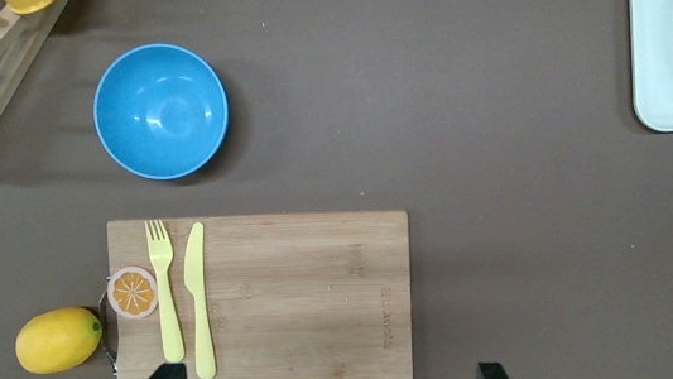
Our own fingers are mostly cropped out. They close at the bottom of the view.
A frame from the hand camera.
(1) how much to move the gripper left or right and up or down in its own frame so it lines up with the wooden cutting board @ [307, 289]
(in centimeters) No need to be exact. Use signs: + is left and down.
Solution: (+5, +8)
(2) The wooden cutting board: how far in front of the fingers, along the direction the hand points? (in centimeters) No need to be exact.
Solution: 36
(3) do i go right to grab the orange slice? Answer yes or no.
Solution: no
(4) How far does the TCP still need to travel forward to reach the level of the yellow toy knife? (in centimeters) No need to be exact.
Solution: 36
